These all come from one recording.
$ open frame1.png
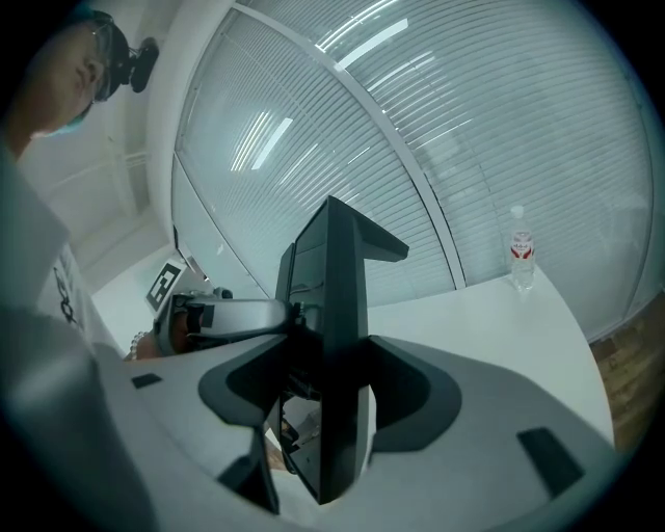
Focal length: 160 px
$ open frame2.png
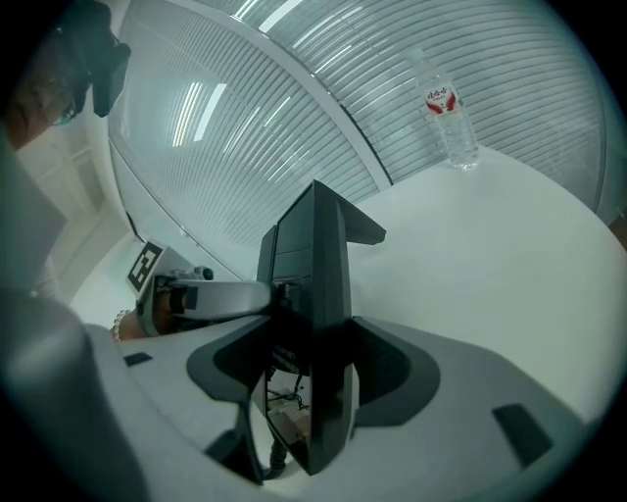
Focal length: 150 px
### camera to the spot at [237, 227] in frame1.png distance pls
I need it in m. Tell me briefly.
About 0.843 m.

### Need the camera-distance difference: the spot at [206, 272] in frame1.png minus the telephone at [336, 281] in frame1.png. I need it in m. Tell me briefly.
1.476 m more distance.

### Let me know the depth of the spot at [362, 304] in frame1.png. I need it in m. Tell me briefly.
I'd say 0.107 m.

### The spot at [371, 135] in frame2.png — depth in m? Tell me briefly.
0.304 m from the camera.

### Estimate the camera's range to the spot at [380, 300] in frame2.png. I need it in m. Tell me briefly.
It's 0.170 m away.

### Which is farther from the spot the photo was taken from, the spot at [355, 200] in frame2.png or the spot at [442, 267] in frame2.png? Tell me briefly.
The spot at [355, 200] in frame2.png, it's more distant.

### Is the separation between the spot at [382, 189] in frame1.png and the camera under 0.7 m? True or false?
true

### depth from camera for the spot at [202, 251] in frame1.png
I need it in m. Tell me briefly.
About 1.326 m from the camera.

